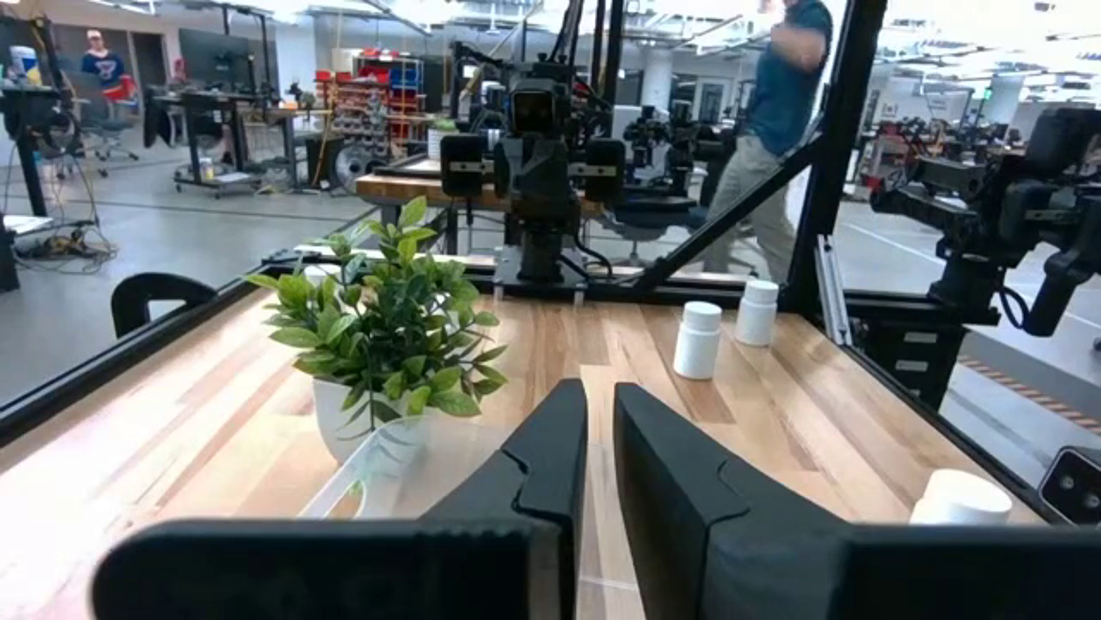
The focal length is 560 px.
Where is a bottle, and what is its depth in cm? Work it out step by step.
Pixel: (697, 338)
Edges: (691, 378), (705, 304)
Size in the image = sqrt((705 - 691)^2 + (378 - 304)^2) = 75 px
Physical size: about 7.6 cm
Distance = focal length * physical size / size in the image = 560 * 7.6 / 75 = 56.7 cm
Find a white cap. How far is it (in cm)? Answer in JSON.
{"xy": [762, 291], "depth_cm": 63.1}
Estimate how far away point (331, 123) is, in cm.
405.9
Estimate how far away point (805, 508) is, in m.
0.062
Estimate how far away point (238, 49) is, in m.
4.137
